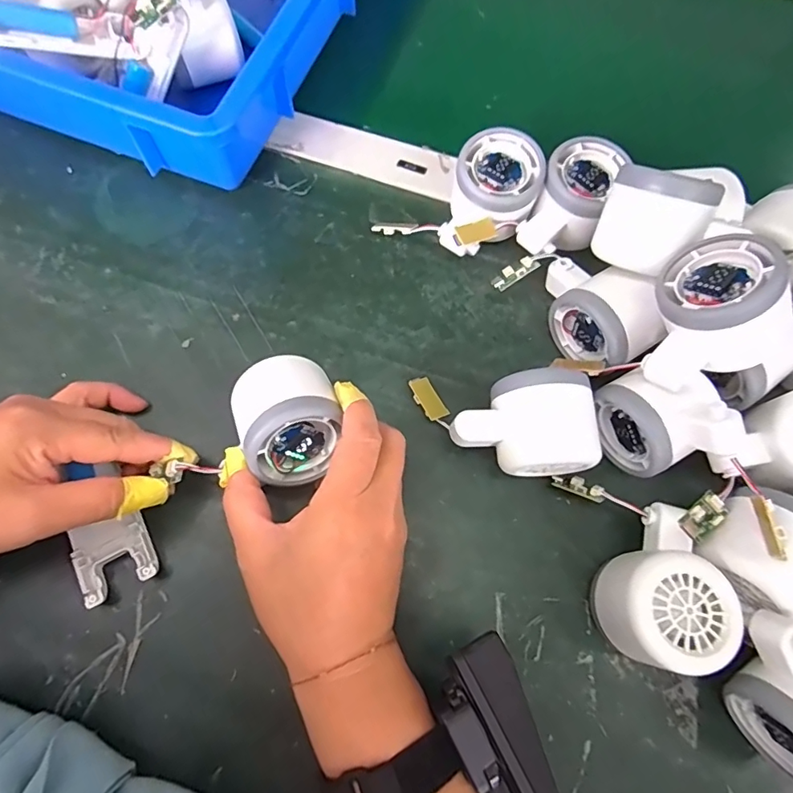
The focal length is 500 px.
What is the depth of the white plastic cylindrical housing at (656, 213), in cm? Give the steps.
Opposite edges: (674, 172), (636, 274)
True size ≈ 6.4 cm
Size in pixels = √((674 - 636)² + (274 - 172)²) = 109 px
Depth = focal length × true size / size in pixels = 500 × 6.4 / 109 = 29.4 cm
